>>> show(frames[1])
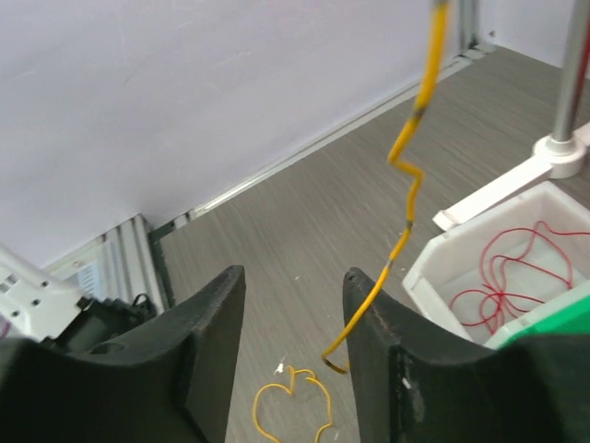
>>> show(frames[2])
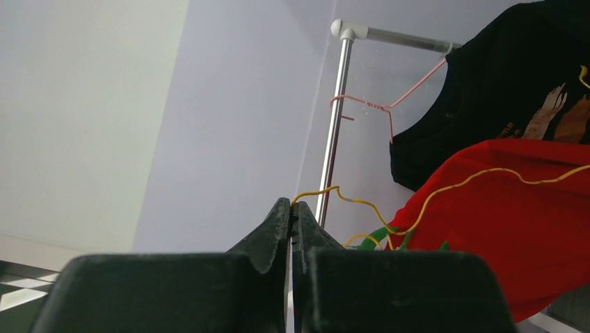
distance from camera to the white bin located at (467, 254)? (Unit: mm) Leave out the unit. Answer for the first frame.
430
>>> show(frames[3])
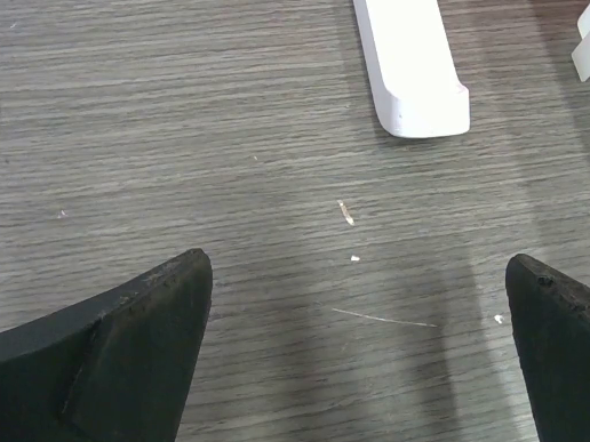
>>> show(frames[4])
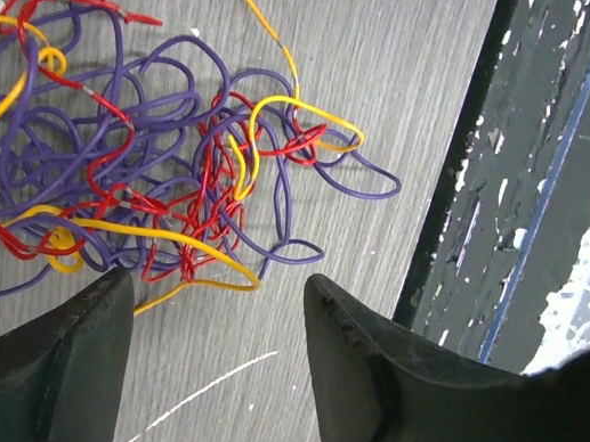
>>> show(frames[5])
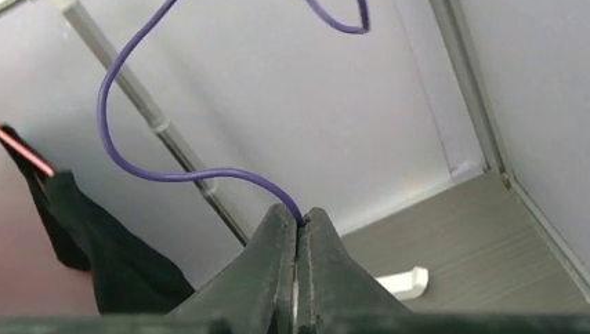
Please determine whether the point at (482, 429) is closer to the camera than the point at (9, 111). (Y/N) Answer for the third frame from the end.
Y
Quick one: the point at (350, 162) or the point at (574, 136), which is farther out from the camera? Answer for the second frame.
point at (350, 162)
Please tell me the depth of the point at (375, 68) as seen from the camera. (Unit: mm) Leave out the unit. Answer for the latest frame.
829
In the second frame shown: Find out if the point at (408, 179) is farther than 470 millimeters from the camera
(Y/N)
Y
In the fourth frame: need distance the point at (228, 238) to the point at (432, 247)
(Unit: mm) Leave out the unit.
112
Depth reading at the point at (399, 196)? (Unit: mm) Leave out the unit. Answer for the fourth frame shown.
234
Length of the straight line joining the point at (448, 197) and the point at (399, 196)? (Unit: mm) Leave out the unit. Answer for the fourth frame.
31
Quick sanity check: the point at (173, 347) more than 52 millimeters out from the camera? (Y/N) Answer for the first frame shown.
Y
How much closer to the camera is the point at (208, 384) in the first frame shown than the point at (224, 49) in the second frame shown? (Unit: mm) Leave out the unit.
632
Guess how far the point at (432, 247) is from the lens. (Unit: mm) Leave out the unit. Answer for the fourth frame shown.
257
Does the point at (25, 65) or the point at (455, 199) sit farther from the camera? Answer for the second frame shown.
point at (25, 65)
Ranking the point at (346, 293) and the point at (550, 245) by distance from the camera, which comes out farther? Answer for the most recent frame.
point at (550, 245)
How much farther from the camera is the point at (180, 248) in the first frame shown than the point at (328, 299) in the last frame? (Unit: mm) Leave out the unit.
561
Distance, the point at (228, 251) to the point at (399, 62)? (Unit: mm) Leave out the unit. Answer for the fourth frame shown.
104
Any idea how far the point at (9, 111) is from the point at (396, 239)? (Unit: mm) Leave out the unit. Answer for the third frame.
155
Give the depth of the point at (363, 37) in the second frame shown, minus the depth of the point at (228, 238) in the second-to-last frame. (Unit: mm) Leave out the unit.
338
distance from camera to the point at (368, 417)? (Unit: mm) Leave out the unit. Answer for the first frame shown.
101
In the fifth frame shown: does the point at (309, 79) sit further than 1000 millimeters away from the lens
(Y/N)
N
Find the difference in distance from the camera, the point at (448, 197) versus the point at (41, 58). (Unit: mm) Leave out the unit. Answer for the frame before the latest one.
108
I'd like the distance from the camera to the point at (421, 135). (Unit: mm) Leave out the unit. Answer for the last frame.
897
